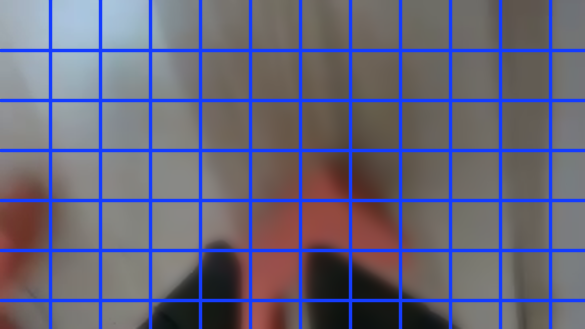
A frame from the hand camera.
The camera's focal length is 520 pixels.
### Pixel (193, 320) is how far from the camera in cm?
About 6.9 cm.

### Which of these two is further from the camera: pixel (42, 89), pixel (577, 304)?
Pixel (577, 304).

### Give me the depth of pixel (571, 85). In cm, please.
About 16.2 cm.

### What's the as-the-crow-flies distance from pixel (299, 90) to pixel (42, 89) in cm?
About 7.8 cm.

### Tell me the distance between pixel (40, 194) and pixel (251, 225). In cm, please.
About 6.9 cm.

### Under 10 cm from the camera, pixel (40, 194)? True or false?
False.

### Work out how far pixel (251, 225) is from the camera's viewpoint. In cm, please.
About 16.9 cm.

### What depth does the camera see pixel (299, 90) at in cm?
About 15.6 cm.

